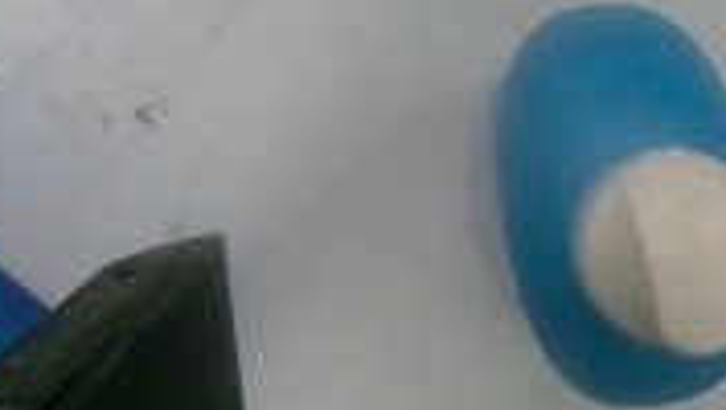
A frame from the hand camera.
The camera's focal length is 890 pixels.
Estimate the camera's range to pixel (100,399). Answer in a sentence.
The z-distance from the camera to pixel (100,399) is 0.076 m.
is pixel (572,116) more distant from the lens than pixel (707,14)
Nope.
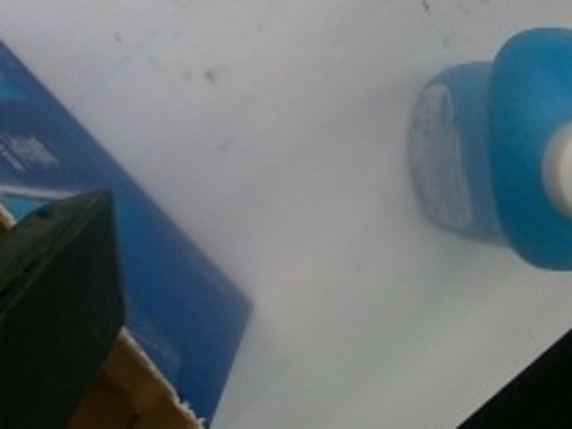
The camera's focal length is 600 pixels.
Estimate the camera's range to pixel (29,95). Answer in a sentence.
The z-distance from the camera to pixel (29,95) is 0.311 m.
is pixel (261,225) more distant from the lens than pixel (208,380)
Yep.
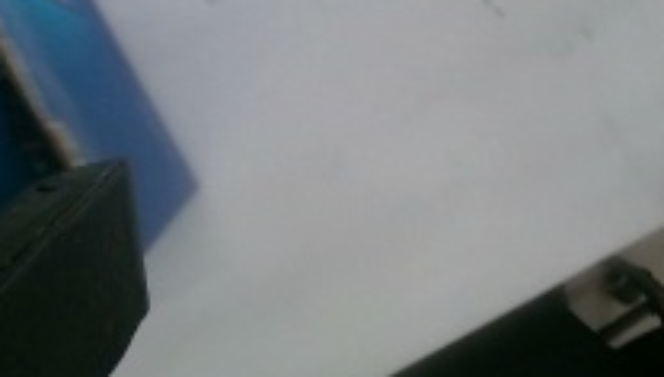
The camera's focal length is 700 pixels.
Estimate the camera's range to pixel (454,295). Answer in a sentence.
The z-distance from the camera to pixel (454,295) is 0.391 m.
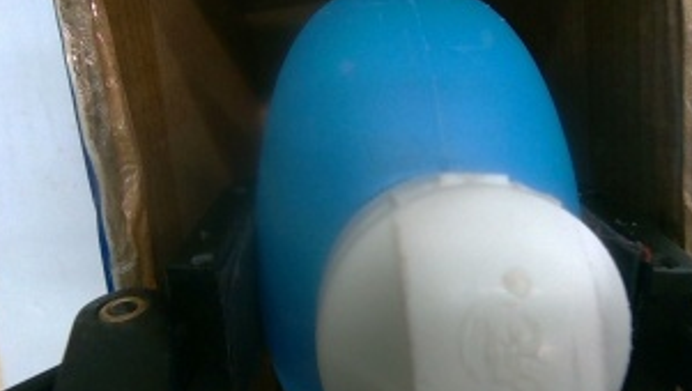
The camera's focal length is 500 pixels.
Estimate the camera's range to pixel (293,277). Answer in a sentence.
The z-distance from the camera to pixel (293,277) is 0.076 m.
